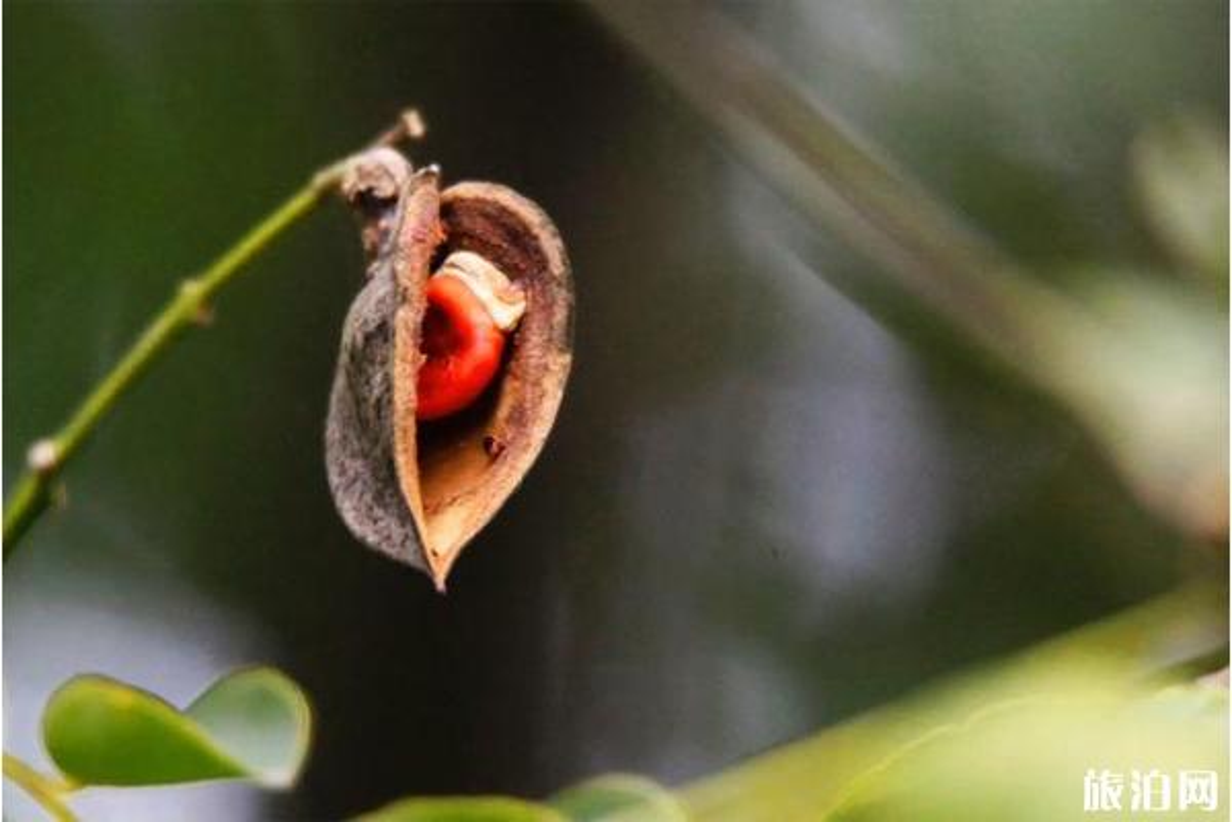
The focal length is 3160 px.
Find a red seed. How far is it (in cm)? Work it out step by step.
Pixel: (456, 350)
Edges: (446, 416), (460, 282)
Size in pixels = √((460 − 446)² + (416 − 282)²) = 135 px
Actual size ≈ 1.5 cm
Depth = focal length × actual size ÷ size in pixels = 3160 × 1.5 ÷ 135 = 35.1 cm
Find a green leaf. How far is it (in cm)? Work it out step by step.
Pixel: (179, 738)
Edges: (44, 734), (309, 730)
Size in pixels = √((309 − 44)² + (734 − 730)²) = 265 px
Actual size ≈ 2.6 cm
Depth = focal length × actual size ÷ size in pixels = 3160 × 2.6 ÷ 265 = 31.0 cm
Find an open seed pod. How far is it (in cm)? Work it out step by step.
Pixel: (387, 362)
Edges: (419, 568), (456, 185)
Size in pixels = √((456 − 419)² + (568 − 185)²) = 385 px
Actual size ≈ 4.2 cm
Depth = focal length × actual size ÷ size in pixels = 3160 × 4.2 ÷ 385 = 34.5 cm
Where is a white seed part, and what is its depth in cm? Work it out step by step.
Pixel: (487, 286)
Edges: (450, 255), (520, 317)
Size in pixels = √((520 − 450)² + (317 − 255)²) = 94 px
Actual size ≈ 1.0 cm
Depth = focal length × actual size ÷ size in pixels = 3160 × 1.0 ÷ 94 = 33.6 cm
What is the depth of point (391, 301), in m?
0.33
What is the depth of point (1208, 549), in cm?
43.0
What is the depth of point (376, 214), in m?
0.35
